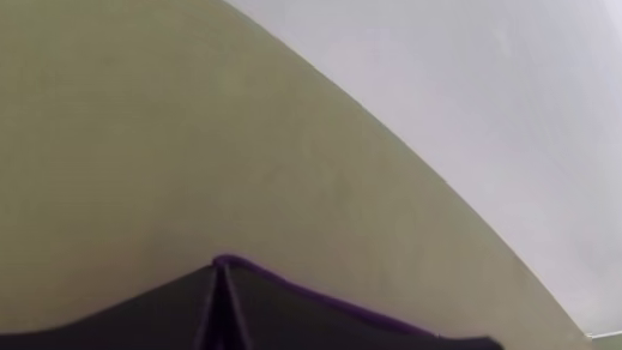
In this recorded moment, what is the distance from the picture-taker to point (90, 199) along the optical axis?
0.141 meters

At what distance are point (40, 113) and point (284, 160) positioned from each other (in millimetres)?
120

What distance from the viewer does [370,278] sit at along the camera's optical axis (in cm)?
22.9

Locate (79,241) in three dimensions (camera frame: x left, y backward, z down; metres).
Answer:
(0.084, -0.134, 0.025)

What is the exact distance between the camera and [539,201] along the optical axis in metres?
0.447

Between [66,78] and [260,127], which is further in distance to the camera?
[260,127]

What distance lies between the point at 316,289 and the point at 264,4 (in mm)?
209

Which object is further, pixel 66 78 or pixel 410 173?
pixel 410 173

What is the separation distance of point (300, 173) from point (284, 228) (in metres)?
0.032

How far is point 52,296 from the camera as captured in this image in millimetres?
122

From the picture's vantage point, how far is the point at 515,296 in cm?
36.6

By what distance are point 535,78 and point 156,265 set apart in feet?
1.180

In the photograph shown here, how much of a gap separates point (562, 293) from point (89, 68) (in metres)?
0.585

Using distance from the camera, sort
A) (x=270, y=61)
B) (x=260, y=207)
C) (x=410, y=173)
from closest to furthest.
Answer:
(x=260, y=207)
(x=270, y=61)
(x=410, y=173)

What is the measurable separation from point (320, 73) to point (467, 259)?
0.609ft

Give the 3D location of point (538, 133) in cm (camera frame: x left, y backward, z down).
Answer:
(-24.9, -39.6, -4.2)

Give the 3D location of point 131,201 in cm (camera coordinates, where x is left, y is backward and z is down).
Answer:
(7.1, -15.2, 1.1)

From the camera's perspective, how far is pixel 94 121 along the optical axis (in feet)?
0.492

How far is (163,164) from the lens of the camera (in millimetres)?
166

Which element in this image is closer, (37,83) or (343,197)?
(37,83)

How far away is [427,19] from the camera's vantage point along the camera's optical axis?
32.3 cm

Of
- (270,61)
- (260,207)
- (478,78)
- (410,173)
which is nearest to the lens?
(260,207)

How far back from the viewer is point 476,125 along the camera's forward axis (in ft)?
1.246
